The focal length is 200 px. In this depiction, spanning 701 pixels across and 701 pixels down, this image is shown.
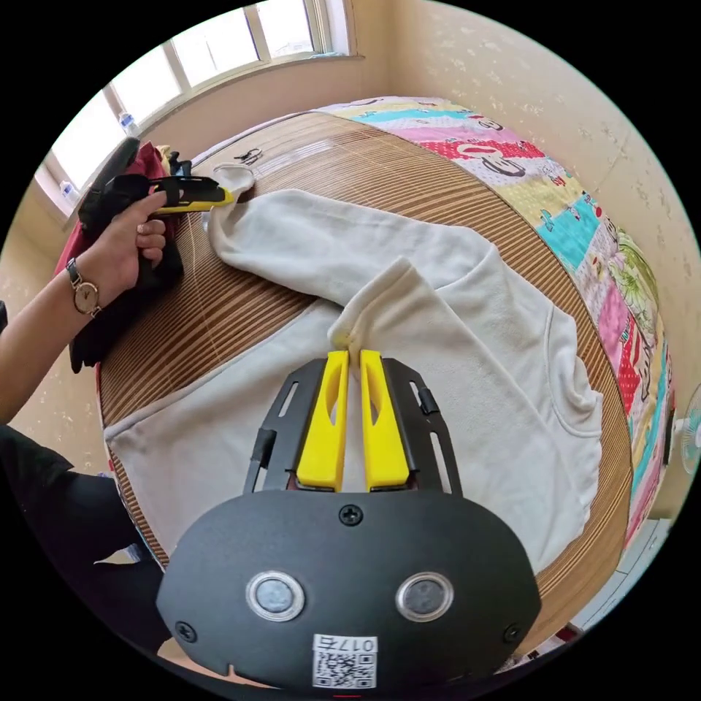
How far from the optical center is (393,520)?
42 mm

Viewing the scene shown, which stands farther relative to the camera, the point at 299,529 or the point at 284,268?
the point at 284,268

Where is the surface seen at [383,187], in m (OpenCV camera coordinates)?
(0.051, -0.270, 0.253)

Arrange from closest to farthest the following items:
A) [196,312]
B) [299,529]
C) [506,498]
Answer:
[299,529] → [506,498] → [196,312]

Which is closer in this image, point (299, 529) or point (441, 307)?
point (299, 529)

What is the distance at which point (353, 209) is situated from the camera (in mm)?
219

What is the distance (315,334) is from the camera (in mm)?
189

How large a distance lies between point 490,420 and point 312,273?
9.04 inches

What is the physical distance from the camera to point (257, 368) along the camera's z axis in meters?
0.184

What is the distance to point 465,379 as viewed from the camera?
17.4 cm

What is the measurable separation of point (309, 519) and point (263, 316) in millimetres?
202

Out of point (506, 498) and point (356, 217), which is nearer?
point (506, 498)

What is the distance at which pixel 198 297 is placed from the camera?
21.8cm

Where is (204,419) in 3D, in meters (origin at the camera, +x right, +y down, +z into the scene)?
(-0.156, 0.065, 0.178)

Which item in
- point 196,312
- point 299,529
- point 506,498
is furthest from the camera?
point 196,312

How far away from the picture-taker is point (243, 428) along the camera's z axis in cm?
17.6

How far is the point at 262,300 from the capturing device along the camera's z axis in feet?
0.686

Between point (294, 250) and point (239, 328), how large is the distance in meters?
0.107

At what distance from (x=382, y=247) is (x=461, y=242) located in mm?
100

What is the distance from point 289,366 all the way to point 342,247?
0.467 feet

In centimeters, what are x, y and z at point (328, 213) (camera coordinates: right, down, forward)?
(-3.0, -18.5, 22.2)

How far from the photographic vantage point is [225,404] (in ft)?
0.587

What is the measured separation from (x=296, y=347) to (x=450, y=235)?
0.737 feet
